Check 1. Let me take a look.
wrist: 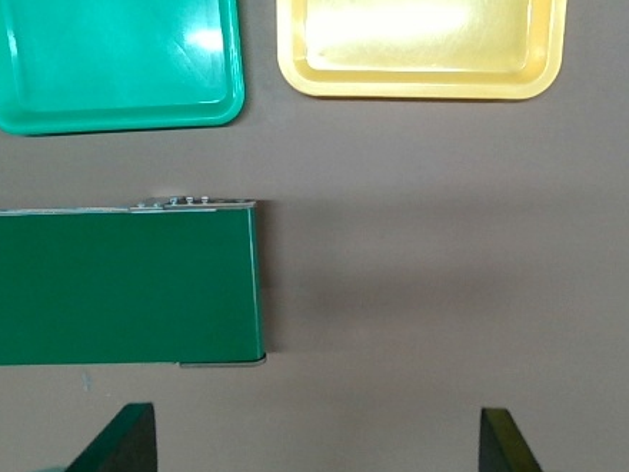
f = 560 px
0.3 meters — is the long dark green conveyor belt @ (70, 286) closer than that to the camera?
No
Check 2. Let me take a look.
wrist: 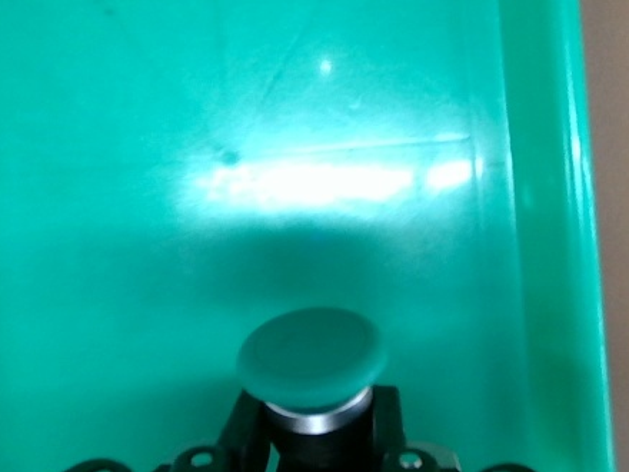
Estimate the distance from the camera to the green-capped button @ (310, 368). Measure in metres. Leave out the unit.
0.14
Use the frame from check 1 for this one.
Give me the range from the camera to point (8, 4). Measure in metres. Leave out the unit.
0.55
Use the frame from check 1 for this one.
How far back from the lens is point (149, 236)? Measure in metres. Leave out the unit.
0.52
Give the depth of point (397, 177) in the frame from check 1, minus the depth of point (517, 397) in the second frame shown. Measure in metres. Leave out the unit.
0.35
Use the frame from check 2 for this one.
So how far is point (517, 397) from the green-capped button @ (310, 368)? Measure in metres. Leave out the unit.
0.11
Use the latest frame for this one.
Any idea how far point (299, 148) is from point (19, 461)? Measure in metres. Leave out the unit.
0.16
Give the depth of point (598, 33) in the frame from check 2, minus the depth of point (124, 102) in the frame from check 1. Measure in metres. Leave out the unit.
-0.36
